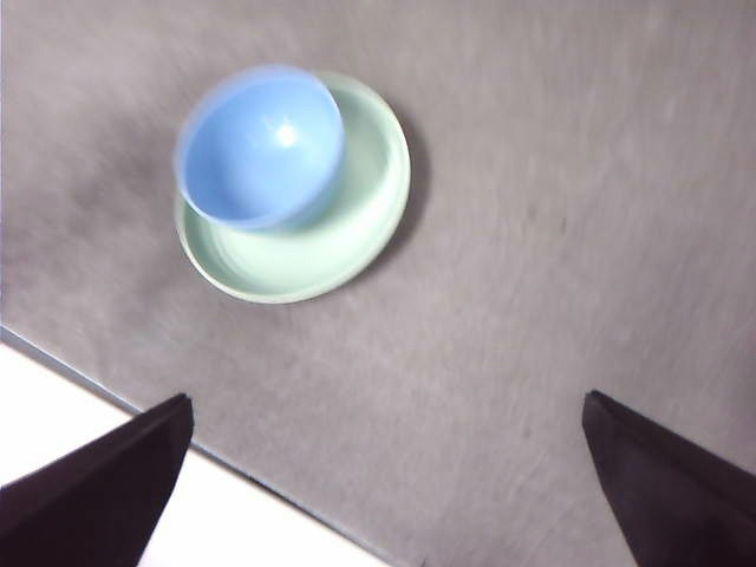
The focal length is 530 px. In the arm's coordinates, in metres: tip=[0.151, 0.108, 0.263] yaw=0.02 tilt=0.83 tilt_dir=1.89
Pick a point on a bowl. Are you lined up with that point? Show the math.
Bowl: at (261, 144)
Where the gripper would land if lowered straight down: (501, 477)
Gap right in the picture: about -0.180 m
Gap up in the picture: about 0.268 m
Picture right, in the arm's axes = (cos(yaw), sin(yaw)) = (cos(0.02), sin(0.02)) = (1.000, 0.020)
Picture up, in the arm's axes = (-sin(yaw), cos(yaw)) = (-0.020, 1.000)
Move = gap right * picture right + gap up * picture up = -0.180 * (1.000, 0.020) + 0.268 * (-0.020, 1.000) = (-0.185, 0.264) m
Goal = tip + move = (0.151, 0.108) + (-0.185, 0.264) = (-0.034, 0.372) m
Distance to move = sqrt((-0.185)^2 + 0.264^2) = 0.322 m
Lined up (within 0.02 m)? 0.322 >= 0.02, so no
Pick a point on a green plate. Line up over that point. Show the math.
Green plate: at (295, 265)
Where the gripper would land if lowered straight down: (501, 477)
Gap right in the picture: about -0.148 m
Gap up in the picture: about 0.159 m
Picture right, in the arm's axes = (cos(yaw), sin(yaw)) = (cos(0.02), sin(0.02)) = (1.000, 0.020)
Picture up, in the arm's axes = (-sin(yaw), cos(yaw)) = (-0.020, 1.000)
Move = gap right * picture right + gap up * picture up = -0.148 * (1.000, 0.020) + 0.159 * (-0.020, 1.000) = (-0.151, 0.156) m
Goal = tip + move = (0.151, 0.108) + (-0.151, 0.156) = (0.000, 0.264) m
Distance to move = sqrt((-0.151)^2 + 0.156^2) = 0.217 m
Lined up before the move (within 0.02 m)? 0.217 >= 0.02, so no
